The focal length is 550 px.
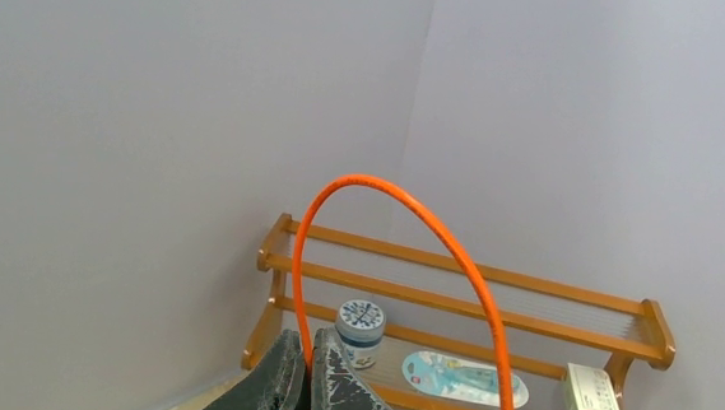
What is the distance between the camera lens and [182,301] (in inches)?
28.33

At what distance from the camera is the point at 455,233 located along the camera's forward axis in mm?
922

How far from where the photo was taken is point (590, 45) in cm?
71.5

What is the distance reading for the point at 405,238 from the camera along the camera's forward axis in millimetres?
1006

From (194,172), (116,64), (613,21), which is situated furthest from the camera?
(613,21)

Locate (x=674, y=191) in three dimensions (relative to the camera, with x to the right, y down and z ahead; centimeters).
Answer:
(38.0, -1.5, 68.2)

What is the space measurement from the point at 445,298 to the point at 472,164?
0.290 meters

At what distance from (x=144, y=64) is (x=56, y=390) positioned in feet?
1.345

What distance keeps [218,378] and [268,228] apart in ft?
0.895

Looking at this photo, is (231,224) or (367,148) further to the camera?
(367,148)

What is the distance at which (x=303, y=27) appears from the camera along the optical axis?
66.4cm

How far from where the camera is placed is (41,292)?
567mm

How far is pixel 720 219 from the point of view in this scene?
2.142ft

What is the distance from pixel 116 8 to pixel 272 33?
0.603 ft

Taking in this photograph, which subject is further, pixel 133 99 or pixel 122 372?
pixel 122 372

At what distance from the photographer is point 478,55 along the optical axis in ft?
2.698

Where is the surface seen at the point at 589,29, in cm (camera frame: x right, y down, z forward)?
(28.3, -21.8, 71.3)

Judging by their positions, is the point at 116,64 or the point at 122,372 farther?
the point at 122,372

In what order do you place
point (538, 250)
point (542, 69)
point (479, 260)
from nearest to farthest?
point (542, 69) < point (538, 250) < point (479, 260)

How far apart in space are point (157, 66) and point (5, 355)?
13.96 inches

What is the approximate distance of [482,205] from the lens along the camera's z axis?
0.876m

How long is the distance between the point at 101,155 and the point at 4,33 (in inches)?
5.61

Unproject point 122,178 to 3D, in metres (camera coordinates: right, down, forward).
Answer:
(-0.256, -0.027, 0.577)
